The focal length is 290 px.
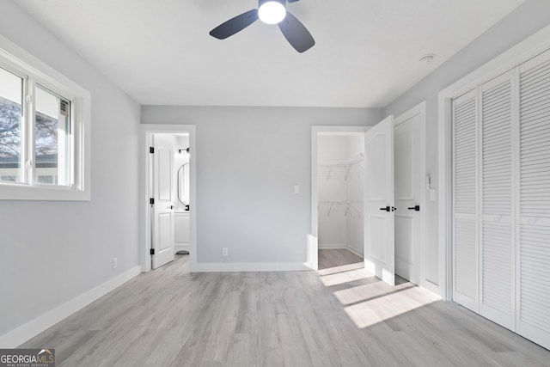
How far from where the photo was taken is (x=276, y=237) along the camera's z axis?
417 centimetres

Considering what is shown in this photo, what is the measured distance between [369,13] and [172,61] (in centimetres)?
183

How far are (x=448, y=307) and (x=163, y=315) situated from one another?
2.57 meters

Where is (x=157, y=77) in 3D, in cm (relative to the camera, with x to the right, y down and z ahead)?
(-129, -116, 322)

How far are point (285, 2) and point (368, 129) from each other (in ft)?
9.20

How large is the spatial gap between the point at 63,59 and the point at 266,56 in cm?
176

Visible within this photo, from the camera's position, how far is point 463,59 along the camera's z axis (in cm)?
264

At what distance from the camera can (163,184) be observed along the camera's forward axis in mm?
4621

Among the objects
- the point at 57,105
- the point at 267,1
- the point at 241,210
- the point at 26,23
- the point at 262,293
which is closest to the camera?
the point at 267,1

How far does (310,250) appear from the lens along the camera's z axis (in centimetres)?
417

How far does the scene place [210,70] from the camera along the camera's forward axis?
3027 millimetres

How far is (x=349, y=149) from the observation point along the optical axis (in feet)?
19.7

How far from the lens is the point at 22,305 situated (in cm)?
204

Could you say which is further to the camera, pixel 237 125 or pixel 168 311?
pixel 237 125

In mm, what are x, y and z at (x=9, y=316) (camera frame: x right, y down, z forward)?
(-1752, 880, 1935)

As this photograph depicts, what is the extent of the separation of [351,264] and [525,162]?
114 inches

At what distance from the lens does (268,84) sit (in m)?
3.42

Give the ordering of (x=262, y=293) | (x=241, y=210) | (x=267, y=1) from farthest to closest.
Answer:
(x=241, y=210) → (x=262, y=293) → (x=267, y=1)

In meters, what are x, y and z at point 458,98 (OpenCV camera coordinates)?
(1.76, -0.82, 2.81)

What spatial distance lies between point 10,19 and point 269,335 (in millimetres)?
2832

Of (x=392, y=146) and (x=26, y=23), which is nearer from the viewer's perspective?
(x=26, y=23)

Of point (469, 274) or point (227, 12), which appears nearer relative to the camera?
point (227, 12)

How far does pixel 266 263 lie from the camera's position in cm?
413
